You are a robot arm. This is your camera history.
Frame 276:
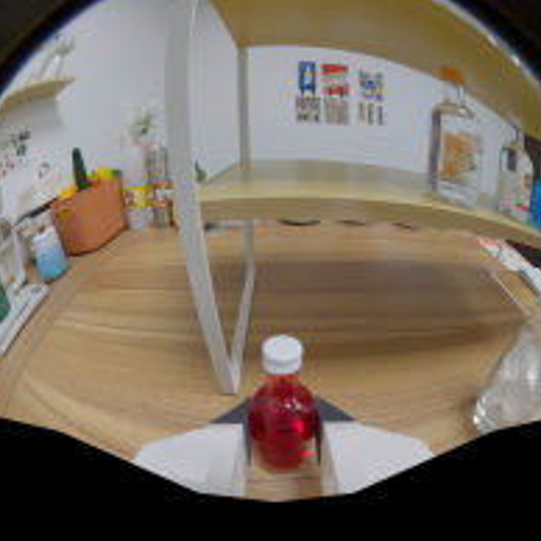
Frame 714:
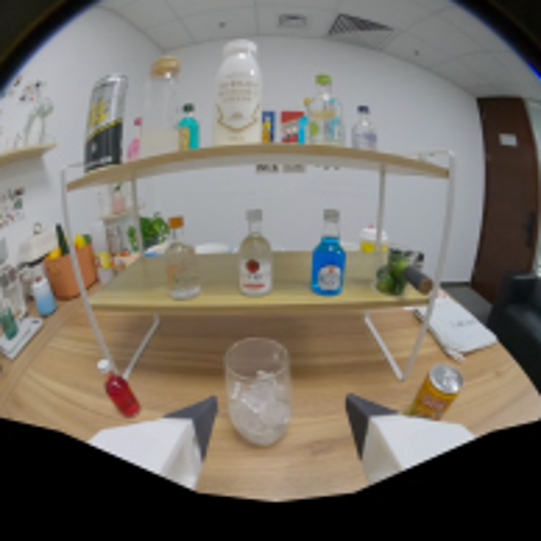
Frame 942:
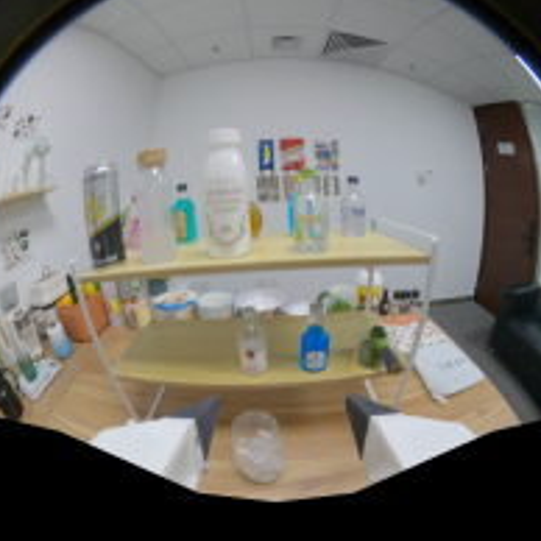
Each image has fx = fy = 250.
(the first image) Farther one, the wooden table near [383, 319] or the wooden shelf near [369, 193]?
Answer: The wooden table.
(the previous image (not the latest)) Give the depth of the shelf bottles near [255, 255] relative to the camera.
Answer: 266 mm.
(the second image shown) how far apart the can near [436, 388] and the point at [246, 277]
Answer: 260 mm.
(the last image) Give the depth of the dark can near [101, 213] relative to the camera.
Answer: 251 mm.
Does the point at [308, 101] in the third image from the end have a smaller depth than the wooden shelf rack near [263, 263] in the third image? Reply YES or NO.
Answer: NO.
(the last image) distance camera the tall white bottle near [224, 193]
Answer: 247 mm.
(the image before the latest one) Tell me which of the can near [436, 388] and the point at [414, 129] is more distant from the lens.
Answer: The point at [414, 129].
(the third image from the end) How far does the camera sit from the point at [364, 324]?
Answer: 252 mm.
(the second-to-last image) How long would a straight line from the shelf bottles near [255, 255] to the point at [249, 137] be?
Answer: 126 mm.
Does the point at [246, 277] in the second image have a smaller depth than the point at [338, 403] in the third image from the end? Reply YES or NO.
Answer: NO.
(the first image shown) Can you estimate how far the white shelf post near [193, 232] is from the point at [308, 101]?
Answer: 1897 mm.
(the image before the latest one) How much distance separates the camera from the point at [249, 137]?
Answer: 219 mm.
